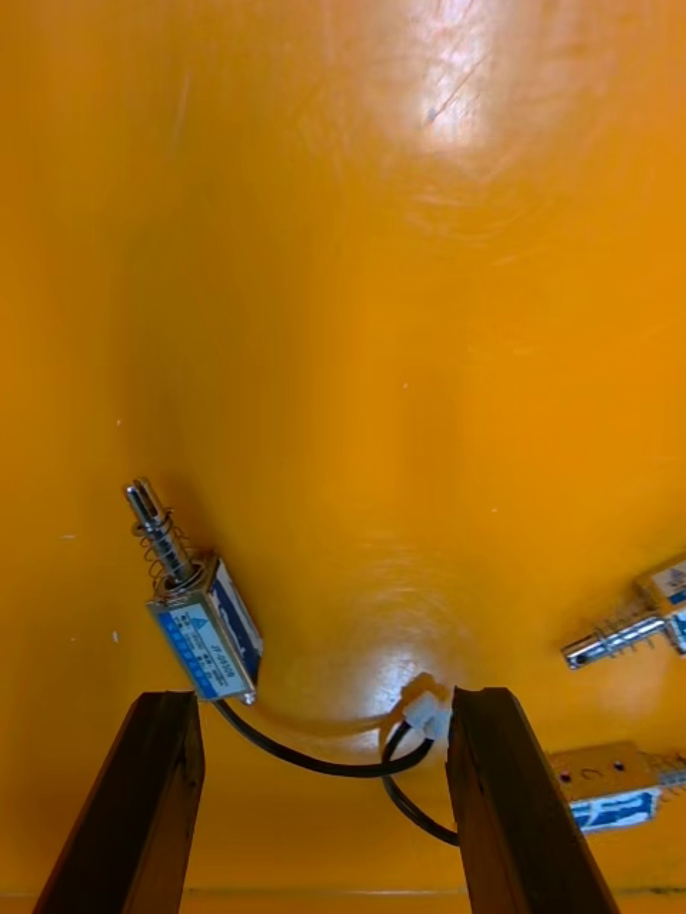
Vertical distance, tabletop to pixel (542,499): 0.000m
